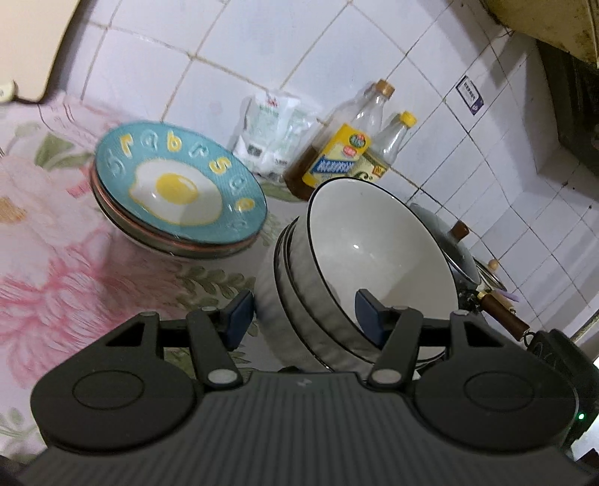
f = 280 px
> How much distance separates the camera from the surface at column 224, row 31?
Roughly 320 millimetres.
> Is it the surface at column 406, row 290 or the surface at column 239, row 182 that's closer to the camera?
Going with the surface at column 406, row 290.
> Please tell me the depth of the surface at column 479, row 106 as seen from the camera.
Its depth is about 541 millimetres.
